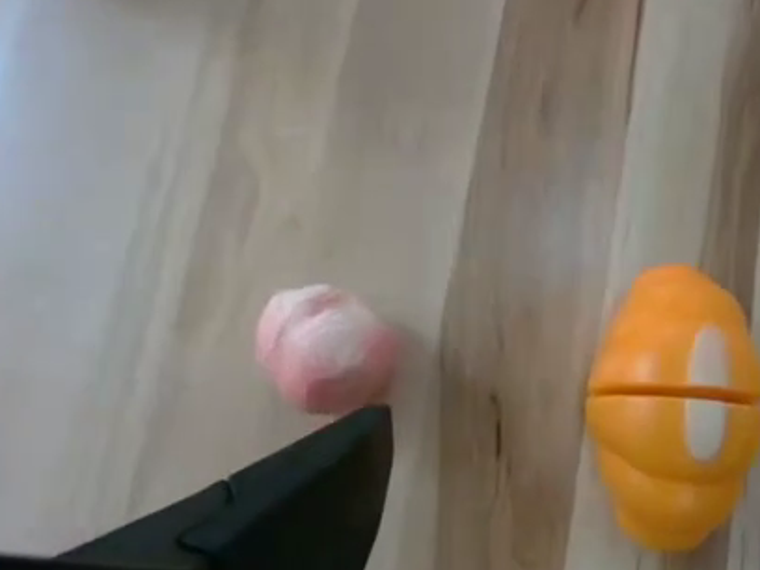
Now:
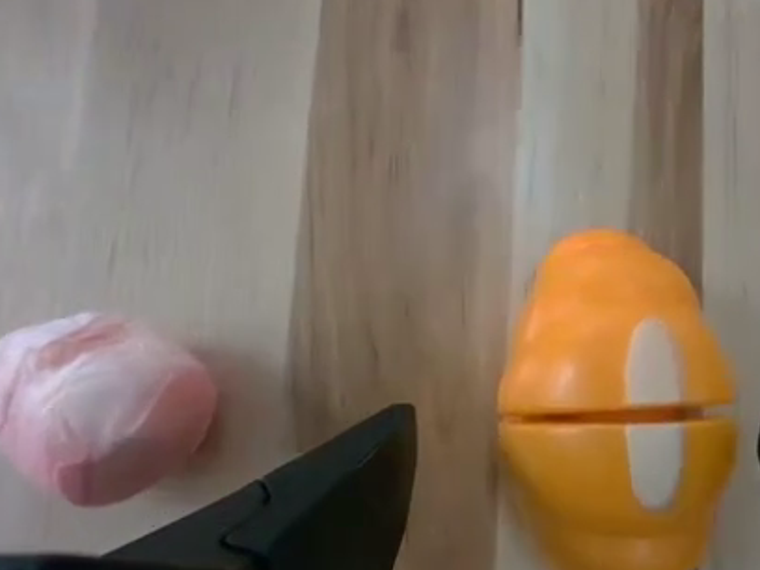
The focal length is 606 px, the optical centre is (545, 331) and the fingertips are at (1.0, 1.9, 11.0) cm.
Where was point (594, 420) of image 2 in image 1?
[662, 394]
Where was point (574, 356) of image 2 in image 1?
[651, 349]
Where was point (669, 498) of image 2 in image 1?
[714, 454]
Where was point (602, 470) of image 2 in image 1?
[664, 429]
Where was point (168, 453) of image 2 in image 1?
[370, 385]
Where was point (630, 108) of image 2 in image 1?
[707, 178]
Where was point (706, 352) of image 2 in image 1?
[750, 357]
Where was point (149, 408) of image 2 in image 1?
[365, 351]
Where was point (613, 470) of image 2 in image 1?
[673, 429]
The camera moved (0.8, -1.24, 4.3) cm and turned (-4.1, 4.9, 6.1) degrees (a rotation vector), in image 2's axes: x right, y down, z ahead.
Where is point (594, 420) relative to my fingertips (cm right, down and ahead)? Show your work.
Same point in image 1: (662, 394)
Lens distortion: small
Without the rotation = (662, 394) rotated by (4.1, -4.9, -6.1) degrees = (612, 340)
Disparity in y = 340 − 420 = -80 px
Pixels from centre = 340 − 331 = 9 px
Depth = (focal length × move down − pixels from centre × move ahead) ÷ disparity = (606 × (-1.24) − 9 × 4.3) ÷ (-80) = (-751.44 − 38.7) ÷ (-80) = -790.14 ÷ (-80) = 9.9 cm
Right of the camera = (x − centre x) × depth ÷ focal length = (594 − 545) × 9.9 ÷ 606 = 0.8 cm
Down from the camera = (y − centre y) × depth ÷ focal length = (420 − 331) × 9.9 ÷ 606 = 1.5 cm
From the fingertips = (right, down, depth) − fingertips = (0.8, 1.5, 9.9) − (1.0, 1.9, 11.0) = (-0.2, -0.4, -1.1) cm
If I closed now, would that point be between the fingertips? yes
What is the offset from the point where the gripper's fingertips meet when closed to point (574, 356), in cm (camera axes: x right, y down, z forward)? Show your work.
Same point in image 1: (651, 349)
Lens distortion: small
Without the rotation = (651, 349) rotated by (4.1, -4.9, -6.1) degrees = (597, 297)
Disparity in y = 297 − 356 = -59 px
Pixels from centre = 297 − 331 = -34 px
Depth = (focal length × move down − pixels from centre × move ahead) ÷ disparity = (606 × (-1.24) − (-34) × 4.3) ÷ (-59) = (-751.44 − (-146.2)) ÷ (-59) = -605.24 ÷ (-59) = 10.3 cm
Right of the camera = (x − centre x) × depth ÷ focal length = (574 − 545) × 10.3 ÷ 606 = 0.5 cm
Down from the camera = (y − centre y) × depth ÷ focal length = (356 − 331) × 10.3 ÷ 606 = 0.4 cm
From the fingertips = (right, down, depth) − fingertips = (0.5, 0.4, 10.3) − (1.0, 1.9, 11.0) = (-0.5, -1.5, -0.7) cm
If I closed now, would that point be between the fingertips? maybe
